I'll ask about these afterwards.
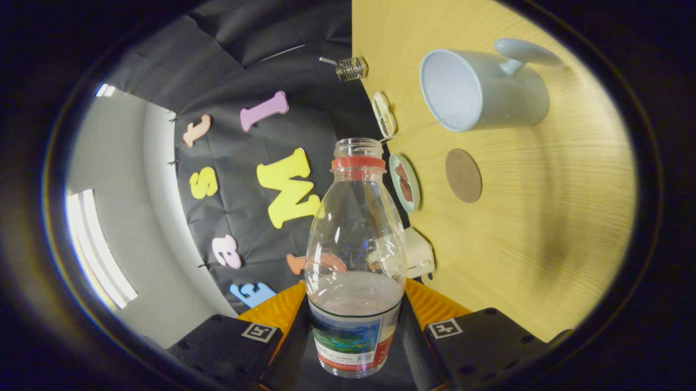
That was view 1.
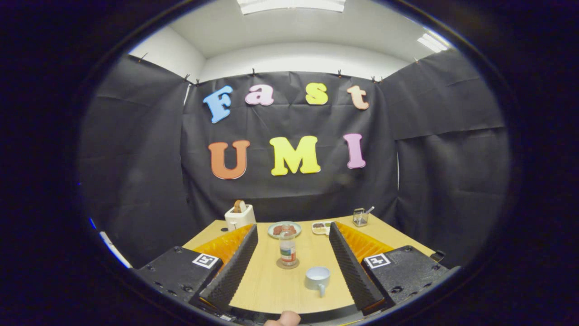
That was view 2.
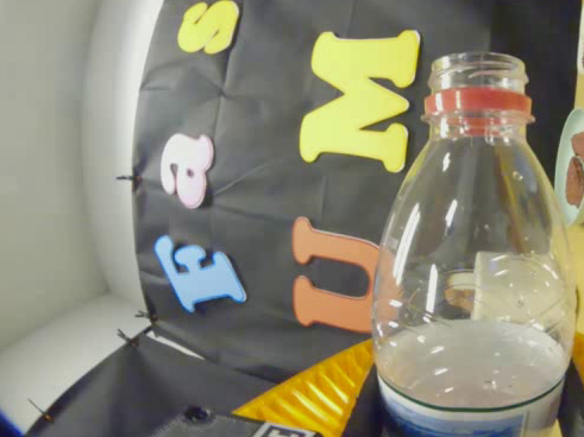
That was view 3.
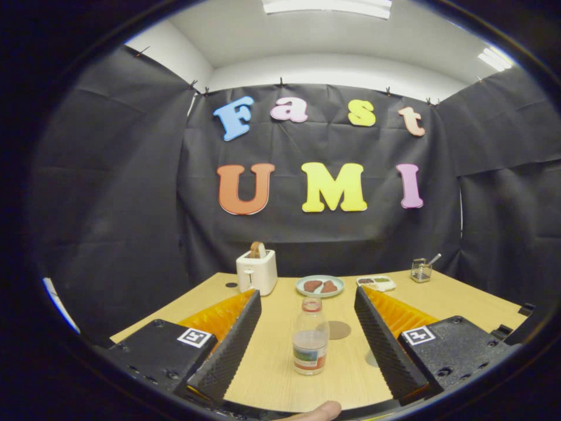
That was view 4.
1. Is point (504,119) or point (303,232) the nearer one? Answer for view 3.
Point (504,119)
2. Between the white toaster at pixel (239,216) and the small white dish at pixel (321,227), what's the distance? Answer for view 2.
46.1 cm
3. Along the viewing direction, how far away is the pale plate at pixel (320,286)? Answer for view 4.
69.1 cm
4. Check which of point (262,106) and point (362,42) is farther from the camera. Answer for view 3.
Point (262,106)
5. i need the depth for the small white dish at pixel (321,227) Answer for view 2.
78.5 cm
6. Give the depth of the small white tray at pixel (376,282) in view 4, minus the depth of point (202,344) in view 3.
-69.4 cm
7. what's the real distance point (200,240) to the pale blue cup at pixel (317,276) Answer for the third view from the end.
66.0 cm
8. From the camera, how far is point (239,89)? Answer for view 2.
102.5 cm
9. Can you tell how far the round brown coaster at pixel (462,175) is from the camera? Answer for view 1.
28.6 cm
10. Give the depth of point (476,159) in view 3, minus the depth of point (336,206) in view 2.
-95.0 cm
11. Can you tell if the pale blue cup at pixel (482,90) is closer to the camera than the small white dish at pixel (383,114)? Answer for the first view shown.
Yes
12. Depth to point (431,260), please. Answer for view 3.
8.8 cm
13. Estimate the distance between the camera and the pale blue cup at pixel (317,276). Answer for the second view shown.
31.9 cm
